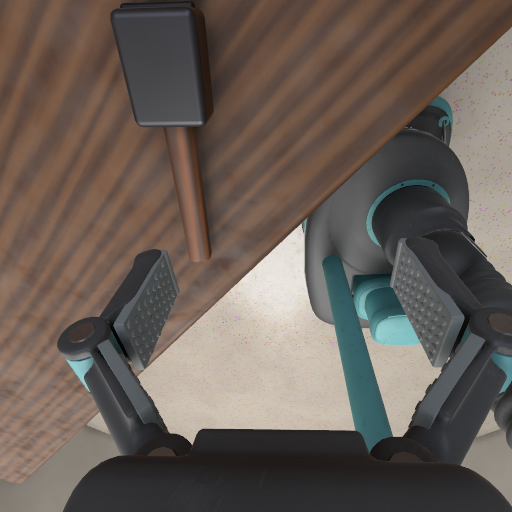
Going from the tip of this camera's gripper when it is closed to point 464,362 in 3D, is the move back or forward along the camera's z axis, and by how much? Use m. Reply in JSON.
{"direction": "back", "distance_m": 0.060}

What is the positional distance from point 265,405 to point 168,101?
2029 mm

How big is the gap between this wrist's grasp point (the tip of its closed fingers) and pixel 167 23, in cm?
17.4

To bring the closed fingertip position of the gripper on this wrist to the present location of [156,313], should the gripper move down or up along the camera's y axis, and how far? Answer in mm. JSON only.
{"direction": "down", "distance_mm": 19}

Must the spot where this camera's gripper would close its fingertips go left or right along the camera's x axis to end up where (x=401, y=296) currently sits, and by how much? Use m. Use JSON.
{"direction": "right", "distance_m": 0.049}

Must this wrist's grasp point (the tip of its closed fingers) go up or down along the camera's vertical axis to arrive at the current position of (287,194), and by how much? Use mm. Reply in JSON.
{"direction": "up", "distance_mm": 64}

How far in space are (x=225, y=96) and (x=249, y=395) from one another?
1917mm

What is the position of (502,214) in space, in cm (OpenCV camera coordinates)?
(90.2, -15.2, 112.2)

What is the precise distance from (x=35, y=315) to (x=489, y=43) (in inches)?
22.21

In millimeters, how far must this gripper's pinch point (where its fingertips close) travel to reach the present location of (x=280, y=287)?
1259

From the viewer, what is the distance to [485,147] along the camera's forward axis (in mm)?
995

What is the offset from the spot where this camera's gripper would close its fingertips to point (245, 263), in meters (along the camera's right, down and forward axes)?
(-0.023, 0.004, 0.213)

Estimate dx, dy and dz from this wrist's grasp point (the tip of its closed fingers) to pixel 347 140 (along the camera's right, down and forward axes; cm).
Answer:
(6.9, -10.5, 13.1)

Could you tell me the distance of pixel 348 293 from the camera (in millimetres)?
642

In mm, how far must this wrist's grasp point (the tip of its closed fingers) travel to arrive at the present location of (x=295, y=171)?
172

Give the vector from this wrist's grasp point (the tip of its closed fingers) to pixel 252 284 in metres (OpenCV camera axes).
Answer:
(-0.026, 0.124, 1.247)

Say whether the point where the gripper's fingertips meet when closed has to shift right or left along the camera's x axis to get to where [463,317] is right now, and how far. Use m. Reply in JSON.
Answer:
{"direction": "right", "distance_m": 0.049}

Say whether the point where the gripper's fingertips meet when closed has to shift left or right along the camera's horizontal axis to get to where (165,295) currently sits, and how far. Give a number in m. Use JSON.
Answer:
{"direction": "left", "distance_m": 0.049}

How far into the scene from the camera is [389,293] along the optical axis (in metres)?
0.741

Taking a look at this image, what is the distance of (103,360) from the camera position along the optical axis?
0.287ft
